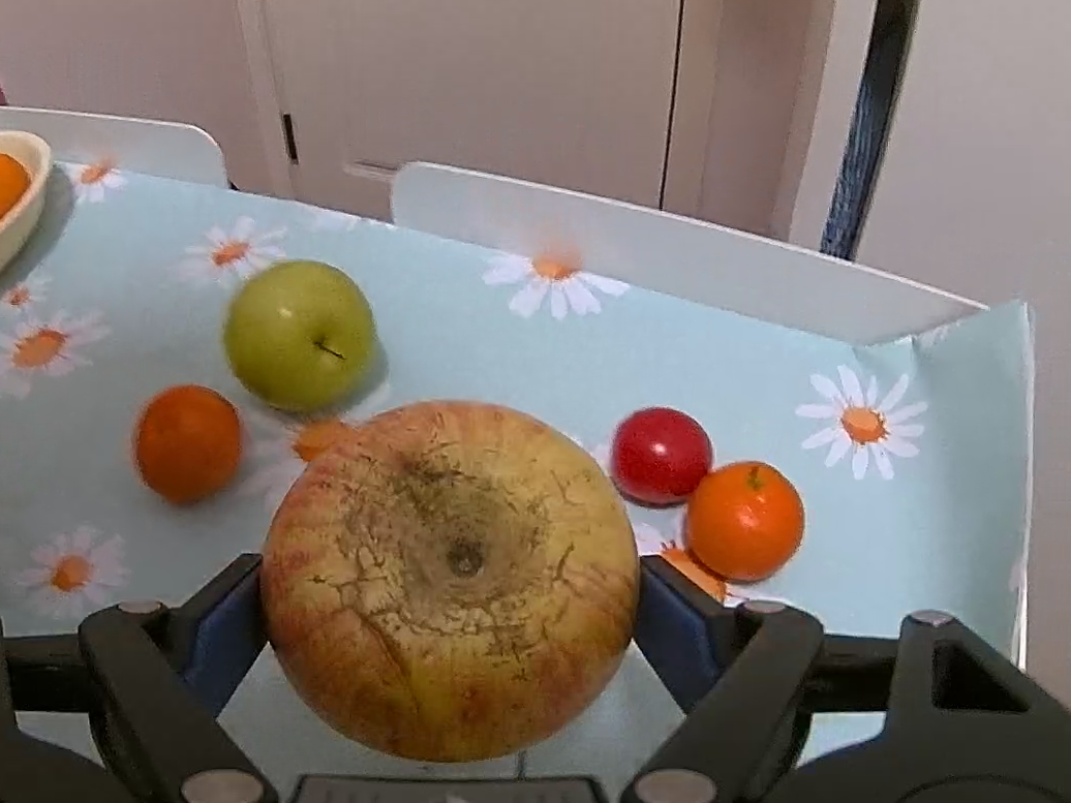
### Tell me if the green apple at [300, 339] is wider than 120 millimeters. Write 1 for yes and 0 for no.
0

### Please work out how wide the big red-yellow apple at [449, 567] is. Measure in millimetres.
Roughly 60 millimeters

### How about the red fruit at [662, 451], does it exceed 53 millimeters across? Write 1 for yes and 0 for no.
0

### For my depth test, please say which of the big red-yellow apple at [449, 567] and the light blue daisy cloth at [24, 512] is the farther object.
The light blue daisy cloth

